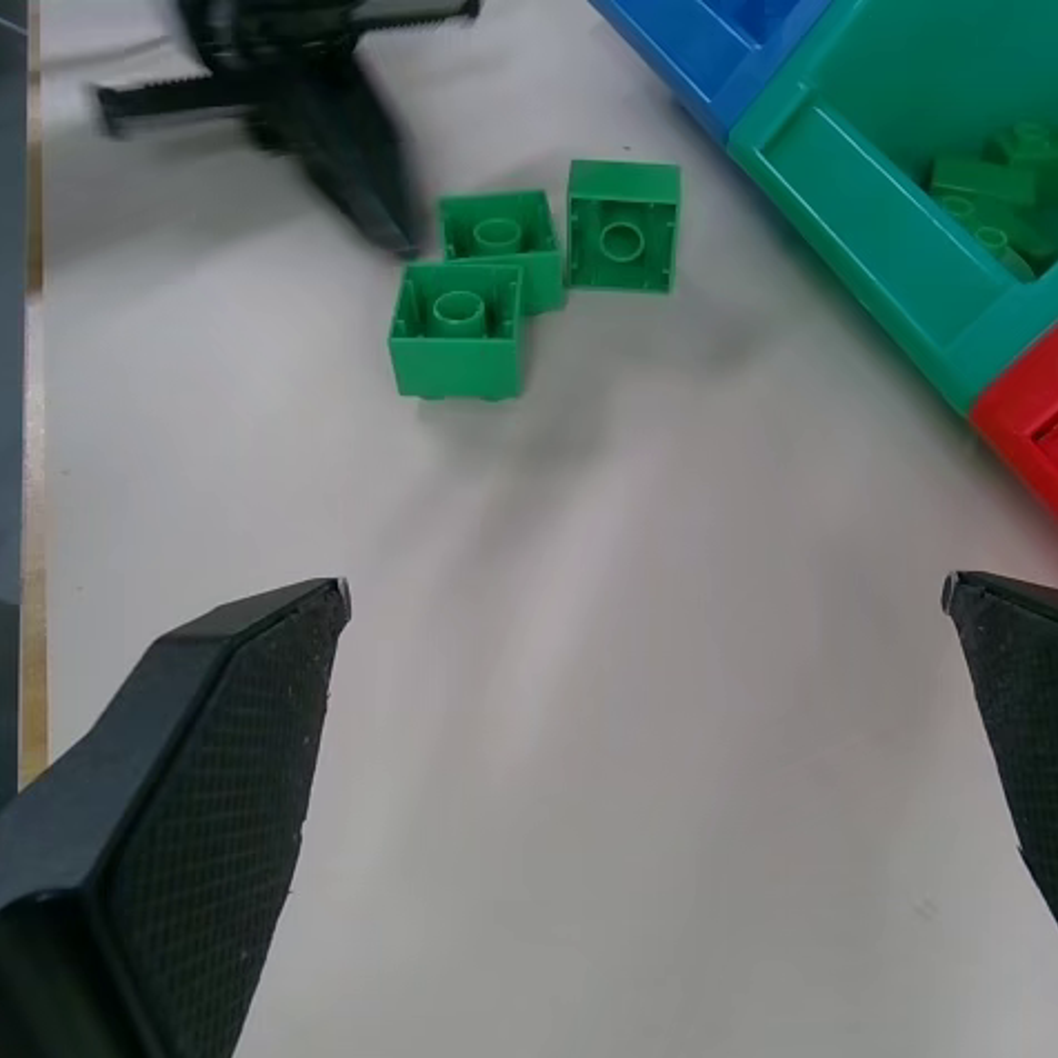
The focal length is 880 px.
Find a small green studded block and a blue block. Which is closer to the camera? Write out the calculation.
Small green studded block: at (625, 205), depth ≈ 25.7 cm
Blue block: at (714, 50), depth ≈ 28.8 cm
Depths: 25.7 < 28.8
Answer: small green studded block
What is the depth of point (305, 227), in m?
0.293
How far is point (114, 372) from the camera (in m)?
0.250
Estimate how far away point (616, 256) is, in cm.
26.7
